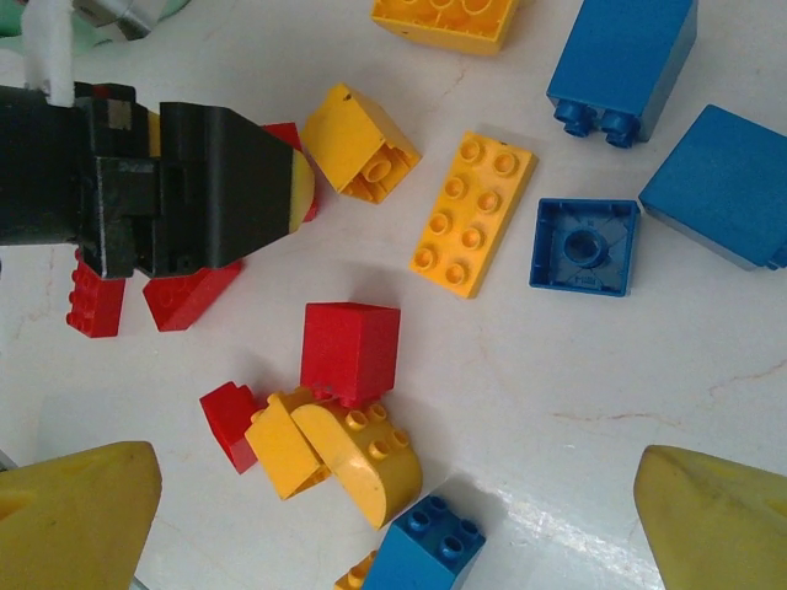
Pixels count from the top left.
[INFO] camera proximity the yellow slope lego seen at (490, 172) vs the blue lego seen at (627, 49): The blue lego.
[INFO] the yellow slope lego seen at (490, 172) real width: 0.032 m.
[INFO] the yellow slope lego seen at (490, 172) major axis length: 0.062 m.
